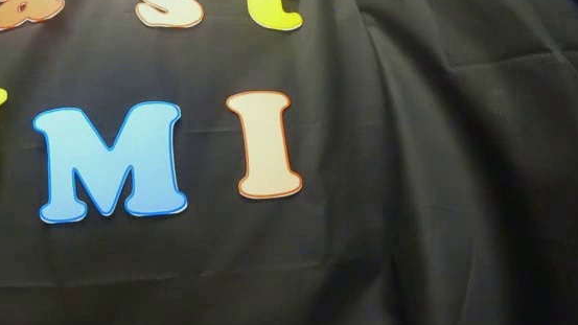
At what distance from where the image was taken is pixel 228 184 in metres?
0.788

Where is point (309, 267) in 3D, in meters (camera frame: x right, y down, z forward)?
(0.065, 0.292, 0.829)

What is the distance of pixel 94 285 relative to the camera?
621 mm

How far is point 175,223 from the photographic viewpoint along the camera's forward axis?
0.722 m

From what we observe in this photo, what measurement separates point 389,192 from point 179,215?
0.596m

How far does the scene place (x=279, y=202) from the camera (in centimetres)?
82.9

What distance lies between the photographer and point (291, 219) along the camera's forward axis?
83.2 centimetres

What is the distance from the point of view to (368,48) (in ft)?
3.425

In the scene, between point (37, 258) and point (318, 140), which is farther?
point (318, 140)

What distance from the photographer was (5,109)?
60.1cm

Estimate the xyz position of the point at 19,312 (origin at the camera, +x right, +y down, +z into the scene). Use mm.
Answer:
(-611, 401, 527)

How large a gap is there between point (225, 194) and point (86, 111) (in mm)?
405

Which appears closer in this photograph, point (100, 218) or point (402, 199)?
point (100, 218)

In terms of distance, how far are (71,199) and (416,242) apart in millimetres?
875

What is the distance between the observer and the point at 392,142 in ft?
3.268

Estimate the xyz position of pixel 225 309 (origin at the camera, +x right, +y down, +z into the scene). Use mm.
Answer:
(-134, 398, 729)

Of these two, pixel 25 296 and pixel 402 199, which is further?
pixel 402 199

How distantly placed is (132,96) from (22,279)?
578mm

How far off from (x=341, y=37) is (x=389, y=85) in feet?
0.718

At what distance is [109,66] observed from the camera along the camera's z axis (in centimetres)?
73.2

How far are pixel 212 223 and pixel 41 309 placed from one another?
0.488m
